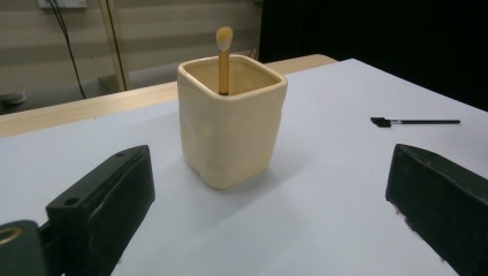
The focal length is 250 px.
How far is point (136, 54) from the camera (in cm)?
136.8
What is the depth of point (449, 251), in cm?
6.3
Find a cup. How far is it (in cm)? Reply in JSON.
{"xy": [229, 123], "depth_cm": 20.1}
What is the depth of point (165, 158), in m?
0.288
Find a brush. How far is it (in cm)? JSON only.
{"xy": [225, 31], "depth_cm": 15.6}
